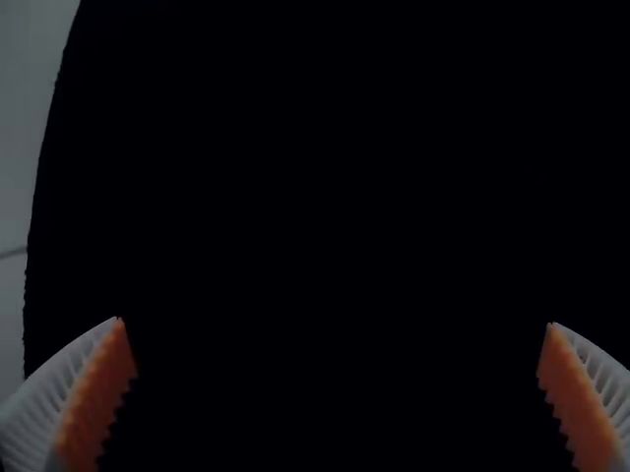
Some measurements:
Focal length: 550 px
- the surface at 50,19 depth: 39.9 cm.
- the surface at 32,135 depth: 32.6 cm.
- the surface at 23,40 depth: 39.2 cm.
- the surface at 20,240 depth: 28.7 cm.
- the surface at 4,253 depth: 28.5 cm.
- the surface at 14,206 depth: 30.0 cm.
